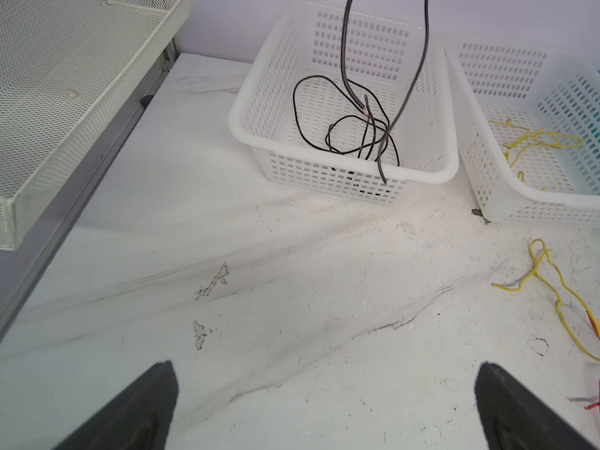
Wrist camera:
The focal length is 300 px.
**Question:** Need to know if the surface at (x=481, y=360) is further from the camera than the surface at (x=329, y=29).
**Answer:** No.

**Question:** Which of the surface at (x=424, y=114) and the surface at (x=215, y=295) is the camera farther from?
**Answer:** surface at (x=424, y=114)

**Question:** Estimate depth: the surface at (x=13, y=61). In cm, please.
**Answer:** 29.5

